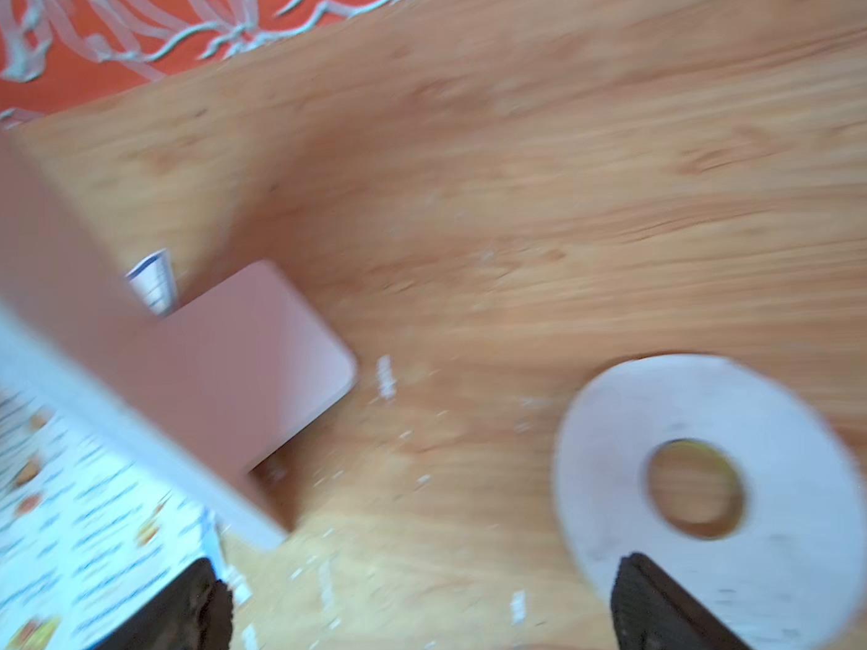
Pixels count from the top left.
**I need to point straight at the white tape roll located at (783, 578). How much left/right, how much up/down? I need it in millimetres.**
About 151 millimeters right and 73 millimeters down.

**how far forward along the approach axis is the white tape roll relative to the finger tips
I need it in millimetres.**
Approx. 53 millimeters.

